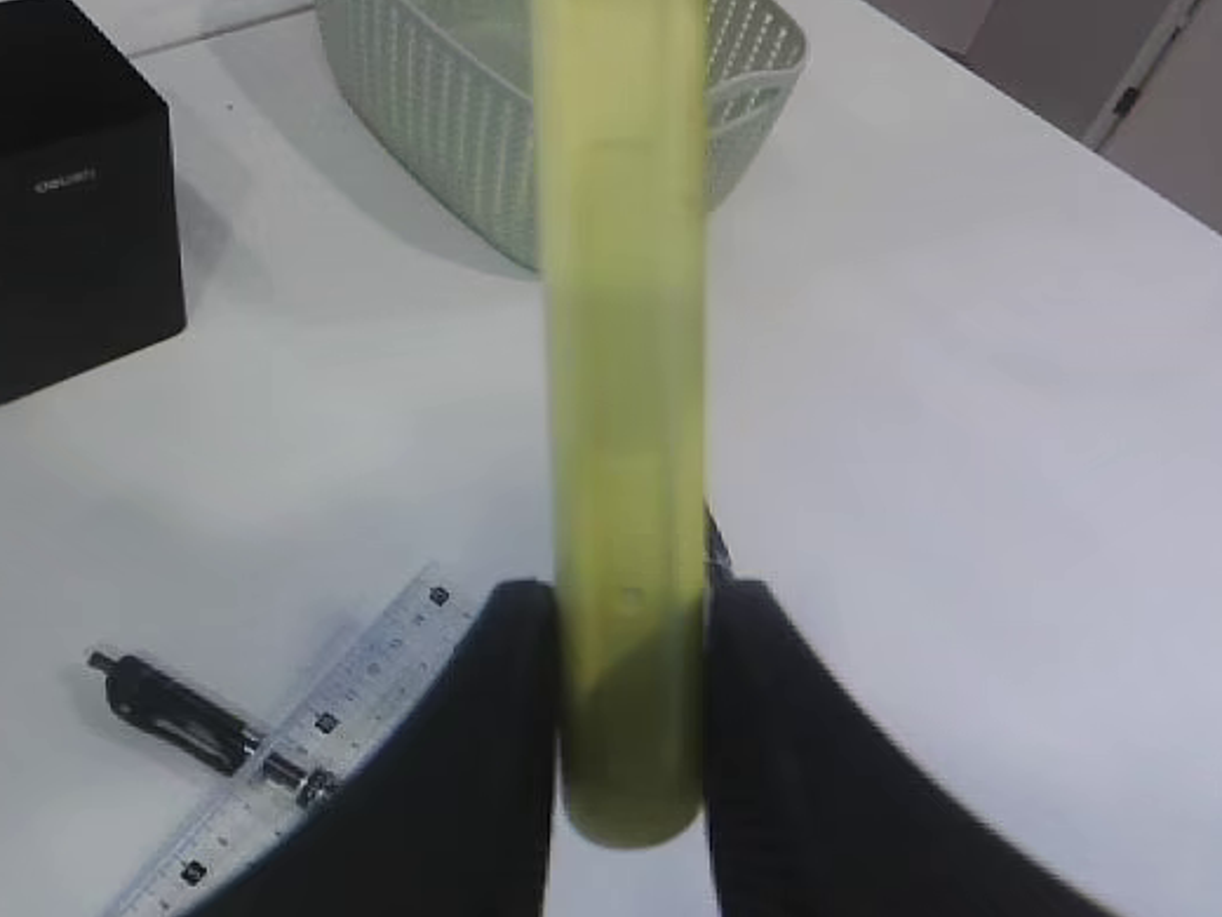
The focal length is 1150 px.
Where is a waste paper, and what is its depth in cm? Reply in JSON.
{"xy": [619, 306], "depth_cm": 9.9}
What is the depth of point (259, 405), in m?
0.418
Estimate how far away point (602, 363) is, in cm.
10.0
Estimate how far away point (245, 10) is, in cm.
57.8
